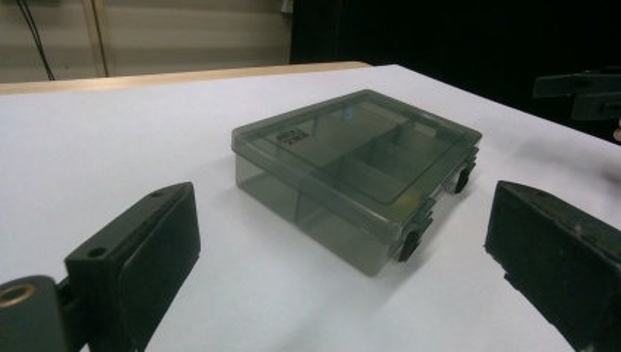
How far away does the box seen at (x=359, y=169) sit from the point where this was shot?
around 21.4 centimetres
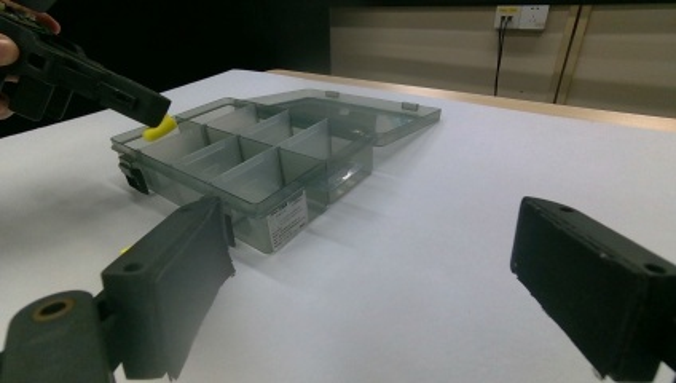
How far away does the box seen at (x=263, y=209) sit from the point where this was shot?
around 20.2 centimetres
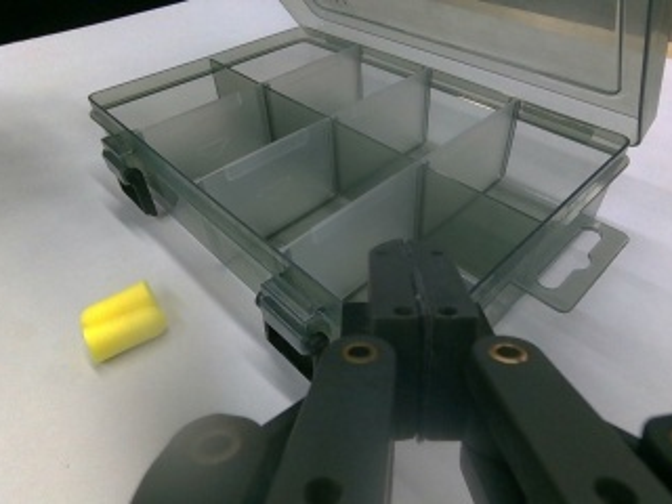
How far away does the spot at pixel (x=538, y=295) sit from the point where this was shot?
around 15.9 centimetres
